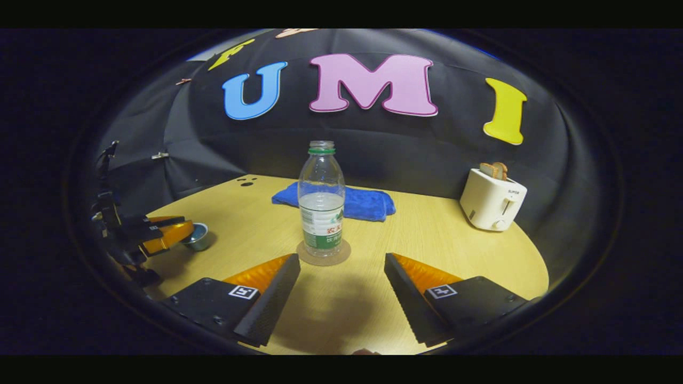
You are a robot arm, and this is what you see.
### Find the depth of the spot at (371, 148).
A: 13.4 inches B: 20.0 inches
B

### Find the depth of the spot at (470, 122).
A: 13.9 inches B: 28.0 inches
A

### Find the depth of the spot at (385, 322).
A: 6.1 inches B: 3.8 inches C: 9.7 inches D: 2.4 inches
A

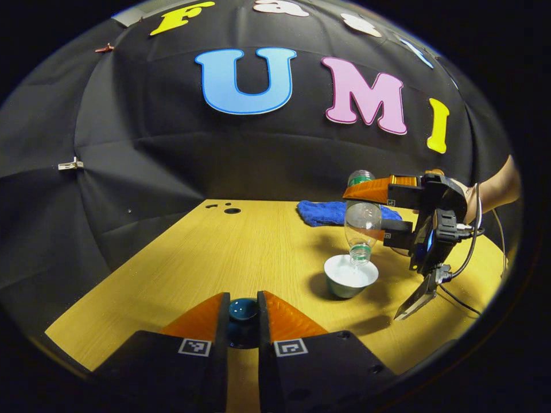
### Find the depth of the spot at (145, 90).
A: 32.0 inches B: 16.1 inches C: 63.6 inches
B

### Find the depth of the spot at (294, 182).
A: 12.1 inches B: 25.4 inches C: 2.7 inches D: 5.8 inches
B

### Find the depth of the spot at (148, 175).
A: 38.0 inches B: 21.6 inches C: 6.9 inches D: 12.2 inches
B

